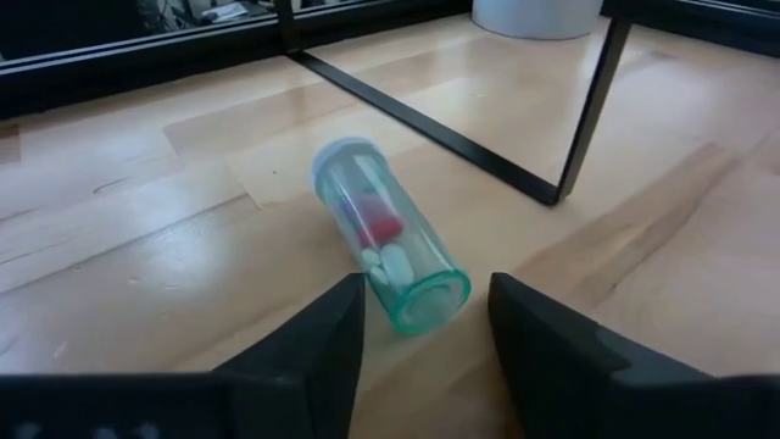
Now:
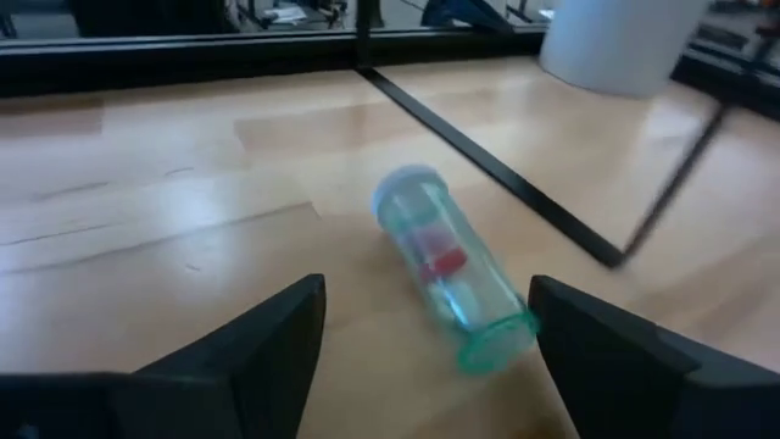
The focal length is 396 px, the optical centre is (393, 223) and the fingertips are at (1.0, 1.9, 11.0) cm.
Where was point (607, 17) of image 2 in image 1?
out of view
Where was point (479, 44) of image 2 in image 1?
[410, 9]
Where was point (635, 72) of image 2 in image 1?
[567, 13]
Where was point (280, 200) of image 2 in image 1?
[217, 196]
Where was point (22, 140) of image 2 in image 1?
out of view
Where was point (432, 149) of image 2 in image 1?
[369, 122]
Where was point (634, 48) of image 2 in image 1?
out of view
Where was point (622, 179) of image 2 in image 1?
[564, 121]
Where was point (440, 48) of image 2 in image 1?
[370, 19]
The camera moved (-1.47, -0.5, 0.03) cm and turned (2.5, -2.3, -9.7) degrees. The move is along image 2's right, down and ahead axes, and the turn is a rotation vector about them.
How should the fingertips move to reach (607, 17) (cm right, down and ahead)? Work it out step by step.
Same point in image 1: out of view, so can't triangulate
Estimated depth: about 25.0 cm
Right of the camera: about 13.7 cm
Down from the camera: about -13.2 cm
Offset = (right, down, depth) - fingertips = (13.7, -13.2, 25.0) - (1.0, 1.9, 11.0) = (12.7, -15.1, 14.0) cm
If I closed now, would that point be between the fingertips? no
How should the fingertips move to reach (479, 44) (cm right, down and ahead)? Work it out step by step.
Same point in image 1: (410, 9)
Lens distortion: small
Without the rotation = (410, 9) rotated by (-2.5, 2.3, 9.7) degrees = (459, 37)
Disparity in x = 459 - 479 = -20 px
Pixels from centre = 459 - 393 = 66 px
Depth = (focal length * move right - pixels from centre * move ahead) / disparity = (396 * (-1.47) - 66 * 0.03) / (-20) = (-582.12 - 1.98) / (-20) = -584.1 / (-20) = 29.2 cm
Right of the camera = (x - centre x) * depth / focal length = (479 - 393) * 29.2 / 396 = 6.3 cm
Down from the camera = (y - centre y) * depth / focal length = (44 - 223) * 29.2 / 396 = -13.2 cm
Offset = (right, down, depth) - fingertips = (6.3, -13.2, 29.2) - (1.0, 1.9, 11.0) = (5.3, -15.1, 18.2) cm
If I closed now, would that point be between the fingertips? no
